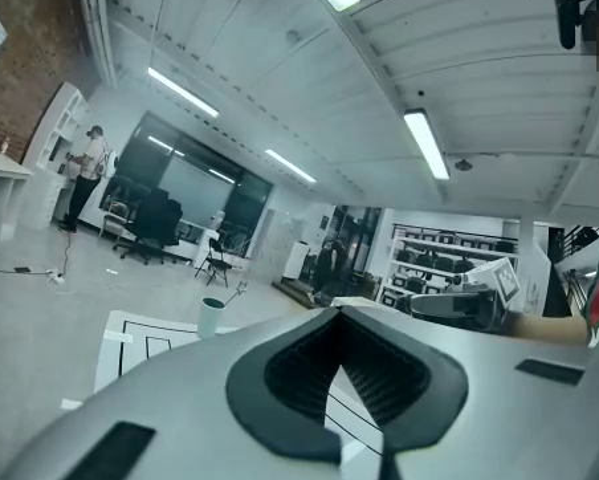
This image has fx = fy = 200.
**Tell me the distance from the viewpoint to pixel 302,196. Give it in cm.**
~566.3cm

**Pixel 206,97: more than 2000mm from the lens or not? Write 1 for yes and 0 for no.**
1

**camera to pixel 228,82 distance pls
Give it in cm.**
~235.6cm

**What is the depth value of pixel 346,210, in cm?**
~518.7cm

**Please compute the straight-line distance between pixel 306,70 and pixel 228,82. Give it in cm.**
~133.2cm

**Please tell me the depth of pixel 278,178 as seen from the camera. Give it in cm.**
~542.0cm

